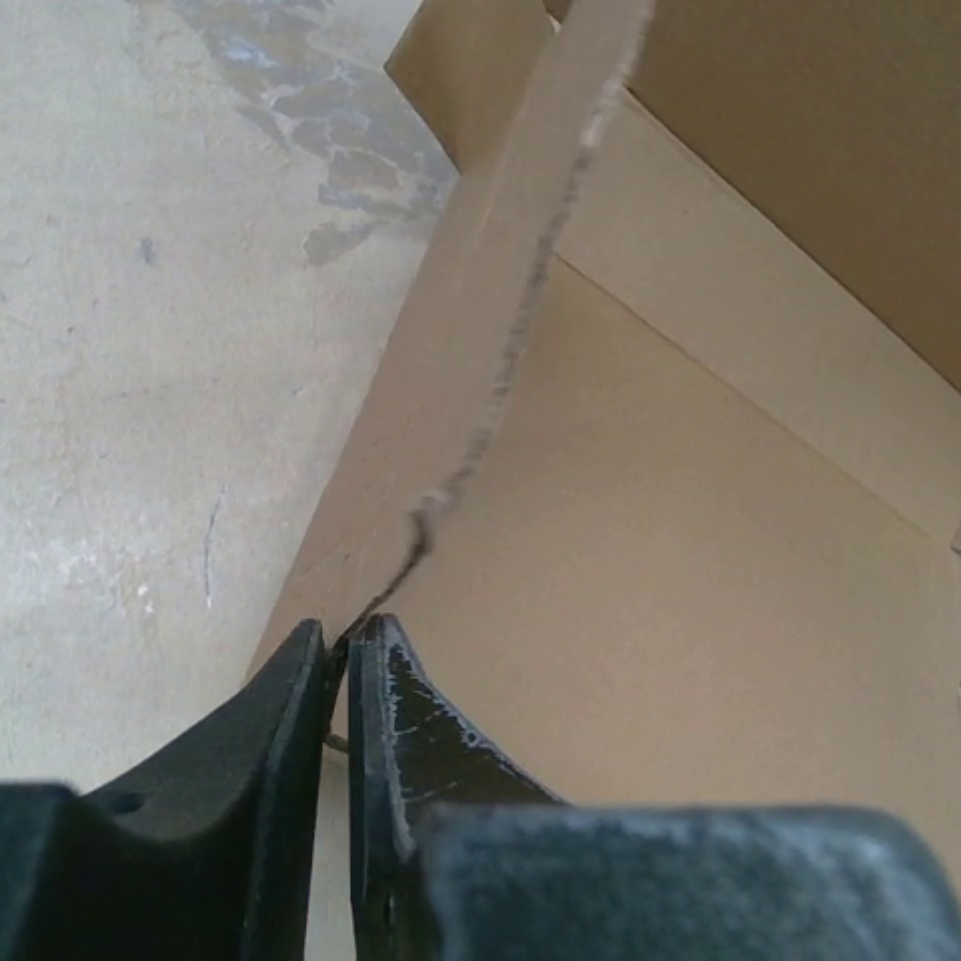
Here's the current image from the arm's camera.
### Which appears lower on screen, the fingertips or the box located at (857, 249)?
the fingertips

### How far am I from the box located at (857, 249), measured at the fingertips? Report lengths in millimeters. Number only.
250

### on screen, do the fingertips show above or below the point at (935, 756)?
above

